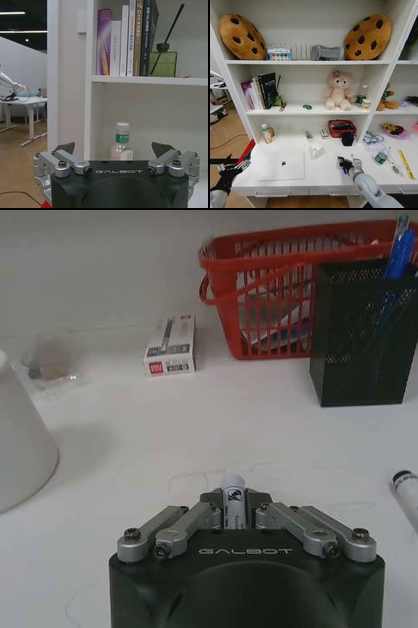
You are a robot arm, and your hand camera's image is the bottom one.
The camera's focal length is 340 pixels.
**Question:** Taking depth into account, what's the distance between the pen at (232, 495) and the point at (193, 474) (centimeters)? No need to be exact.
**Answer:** 6

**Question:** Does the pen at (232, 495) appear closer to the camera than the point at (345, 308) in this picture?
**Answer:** Yes

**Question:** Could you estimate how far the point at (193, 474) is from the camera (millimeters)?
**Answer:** 258

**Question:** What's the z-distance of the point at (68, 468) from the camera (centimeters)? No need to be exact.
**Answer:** 28

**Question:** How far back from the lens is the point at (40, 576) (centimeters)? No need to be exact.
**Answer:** 20

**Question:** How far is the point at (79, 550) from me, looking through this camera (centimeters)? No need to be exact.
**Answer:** 21

